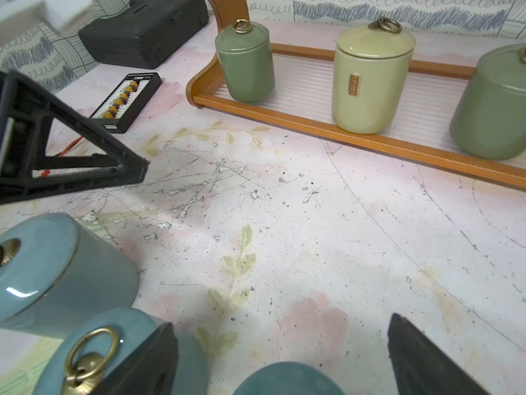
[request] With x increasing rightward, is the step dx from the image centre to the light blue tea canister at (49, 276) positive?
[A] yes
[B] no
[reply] [B]
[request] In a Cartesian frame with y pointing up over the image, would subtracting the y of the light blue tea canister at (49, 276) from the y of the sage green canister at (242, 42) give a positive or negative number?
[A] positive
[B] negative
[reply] [A]
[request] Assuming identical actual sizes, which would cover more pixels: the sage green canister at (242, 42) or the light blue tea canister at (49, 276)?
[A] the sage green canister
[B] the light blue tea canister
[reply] [B]
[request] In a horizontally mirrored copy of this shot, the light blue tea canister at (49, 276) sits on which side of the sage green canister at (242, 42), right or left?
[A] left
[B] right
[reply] [B]
